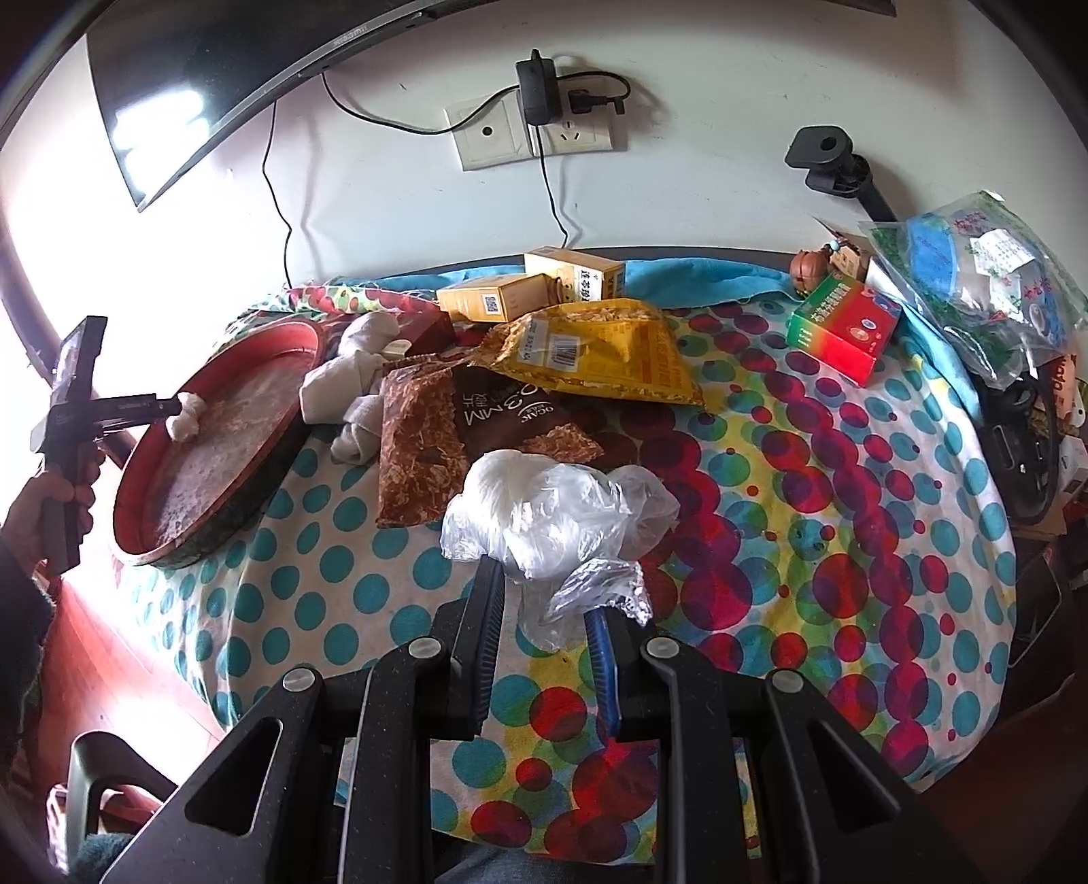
> How big is the yellow packet along its longest side? I need it in cm.
12.1
> Looking at this photo, what's the depth of the red-green box? I need it in cm.
23.5
